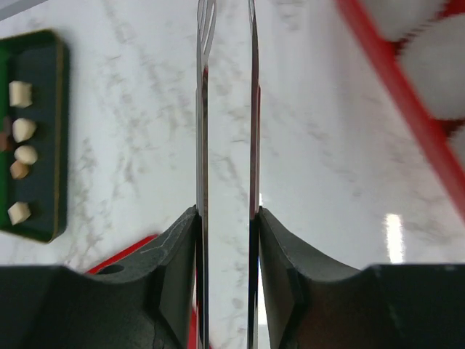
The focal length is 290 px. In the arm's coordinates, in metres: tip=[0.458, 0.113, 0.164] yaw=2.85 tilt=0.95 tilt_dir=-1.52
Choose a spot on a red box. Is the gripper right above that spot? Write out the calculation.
Red box: at (430, 131)
Where the gripper would land: (291, 196)
Offset right in the image ≈ 0.106 m
Offset up in the image ≈ 0.050 m
Image right, in the arm's axes = (cos(yaw), sin(yaw)) = (cos(2.85), sin(2.85)) = (-0.958, 0.287)
Image up, in the arm's axes = (-sin(yaw), cos(yaw)) = (-0.287, -0.958)
Move = offset right × image right + offset up × image up = 0.106 × (-0.958, 0.287) + 0.050 × (-0.287, -0.958) = (-0.116, -0.017) m
Goal = tip + move = (0.458, 0.113) + (-0.116, -0.017) = (0.342, 0.096) m
Length of the move = √((-0.116)² + (-0.017)²) = 0.117 m
Lined up (within 0.02 m)? 0.117 ≥ 0.02, so no
